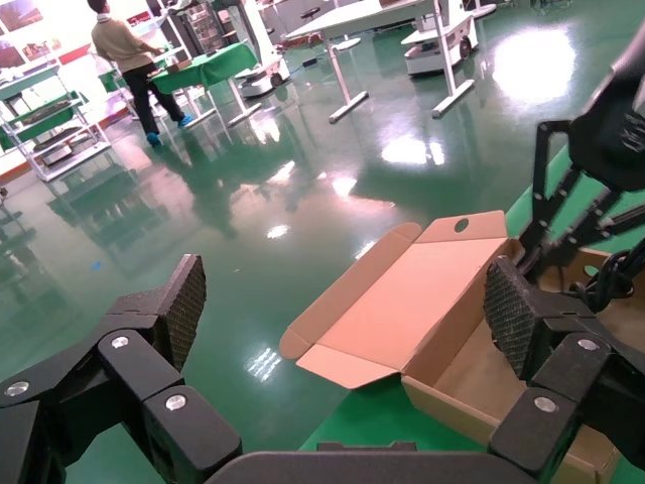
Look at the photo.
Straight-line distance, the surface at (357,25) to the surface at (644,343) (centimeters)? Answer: About 392.0 centimeters.
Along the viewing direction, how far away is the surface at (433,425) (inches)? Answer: About 18.6 inches.
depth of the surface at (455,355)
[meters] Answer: About 0.521 meters.
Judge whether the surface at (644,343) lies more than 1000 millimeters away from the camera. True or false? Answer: False.
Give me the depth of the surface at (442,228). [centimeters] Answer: About 71.4 centimeters.
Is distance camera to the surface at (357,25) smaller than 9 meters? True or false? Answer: True.
